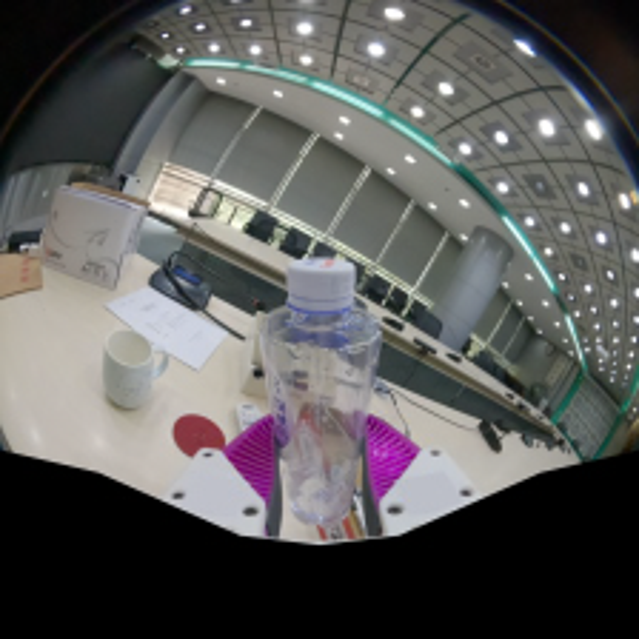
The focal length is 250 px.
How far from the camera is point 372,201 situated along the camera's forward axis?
506.9 centimetres

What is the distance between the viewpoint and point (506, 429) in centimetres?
116.7

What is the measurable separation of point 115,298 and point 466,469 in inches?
46.08

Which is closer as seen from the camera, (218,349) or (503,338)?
(218,349)

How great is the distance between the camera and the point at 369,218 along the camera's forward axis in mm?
5228

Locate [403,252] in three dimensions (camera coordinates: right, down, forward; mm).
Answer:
(2022, -1611, 5735)

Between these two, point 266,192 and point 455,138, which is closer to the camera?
point 455,138

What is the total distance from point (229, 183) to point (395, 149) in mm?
3238

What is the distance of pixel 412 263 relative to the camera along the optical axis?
590.0cm

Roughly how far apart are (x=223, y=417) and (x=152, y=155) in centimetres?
509.7

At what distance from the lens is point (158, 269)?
676 mm

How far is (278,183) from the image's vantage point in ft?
14.822

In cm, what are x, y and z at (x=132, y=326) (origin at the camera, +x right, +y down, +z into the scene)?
(-42.2, 1.9, 43.9)

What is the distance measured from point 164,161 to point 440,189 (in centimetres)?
544.7

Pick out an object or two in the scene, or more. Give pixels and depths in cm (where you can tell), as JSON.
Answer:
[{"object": "white table", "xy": [58, 358]}, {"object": "white box", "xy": [92, 235]}, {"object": "white mug", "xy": [132, 366], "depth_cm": 25.4}, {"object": "red round coaster", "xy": [198, 435], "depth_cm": 33.4}, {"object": "clear plastic water bottle", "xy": [320, 372]}]

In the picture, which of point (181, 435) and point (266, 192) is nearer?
point (181, 435)

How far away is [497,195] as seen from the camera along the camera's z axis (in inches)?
102.60

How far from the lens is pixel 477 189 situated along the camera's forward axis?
285.8 centimetres
